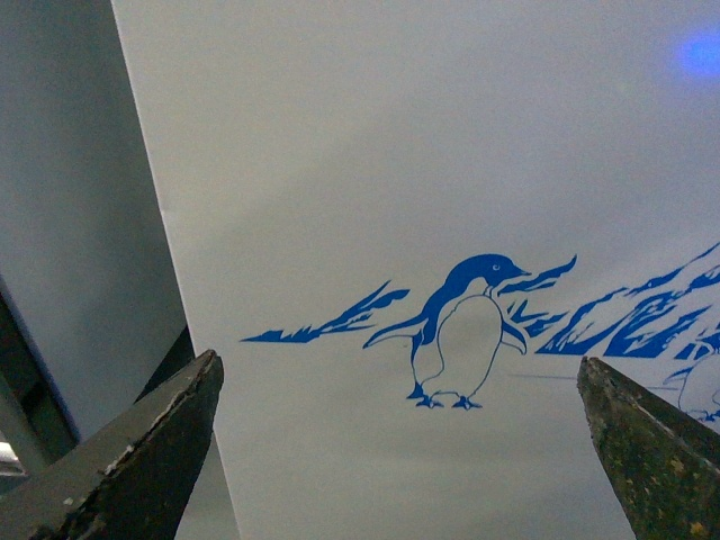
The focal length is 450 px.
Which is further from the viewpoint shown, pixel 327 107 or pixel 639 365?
pixel 639 365

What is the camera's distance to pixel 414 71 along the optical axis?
0.206m

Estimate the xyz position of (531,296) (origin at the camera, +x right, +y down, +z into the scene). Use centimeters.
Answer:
(10.2, 1.2, 26.6)

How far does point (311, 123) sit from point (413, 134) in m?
0.050

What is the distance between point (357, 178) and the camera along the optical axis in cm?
23.2

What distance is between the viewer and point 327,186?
23.5 centimetres

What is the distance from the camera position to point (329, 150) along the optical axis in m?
0.225

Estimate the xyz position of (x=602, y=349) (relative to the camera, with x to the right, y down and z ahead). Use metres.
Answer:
(0.153, 0.046, 0.281)

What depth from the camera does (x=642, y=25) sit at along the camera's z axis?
0.633 feet

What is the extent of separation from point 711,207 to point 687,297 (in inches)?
2.24

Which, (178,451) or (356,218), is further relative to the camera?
(356,218)

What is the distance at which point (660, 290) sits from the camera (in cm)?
26.1

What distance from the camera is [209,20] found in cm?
20.1

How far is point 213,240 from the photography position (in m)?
0.256

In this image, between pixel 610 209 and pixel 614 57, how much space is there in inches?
2.97

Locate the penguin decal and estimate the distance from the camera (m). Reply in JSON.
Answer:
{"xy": [464, 339], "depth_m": 0.280}

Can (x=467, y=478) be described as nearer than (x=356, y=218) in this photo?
No

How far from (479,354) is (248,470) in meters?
0.210
